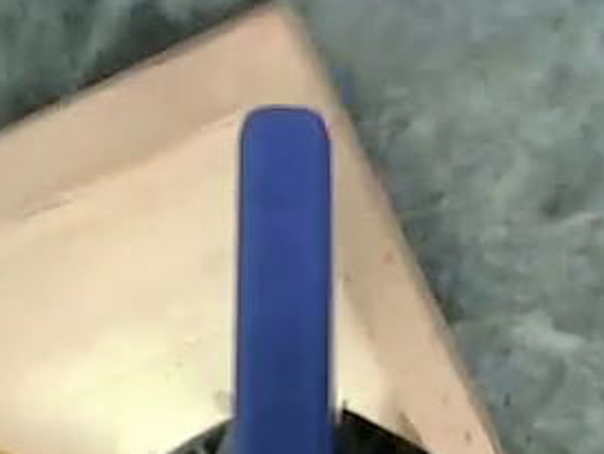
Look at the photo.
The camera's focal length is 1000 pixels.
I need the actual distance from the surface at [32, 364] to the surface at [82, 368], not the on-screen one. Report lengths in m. 0.008
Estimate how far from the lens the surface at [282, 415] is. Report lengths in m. 0.097
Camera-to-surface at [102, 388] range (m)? 0.153
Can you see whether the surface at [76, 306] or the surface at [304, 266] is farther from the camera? surface at [76, 306]
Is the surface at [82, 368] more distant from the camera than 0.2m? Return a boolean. False
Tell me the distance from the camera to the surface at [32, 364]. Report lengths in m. 0.153
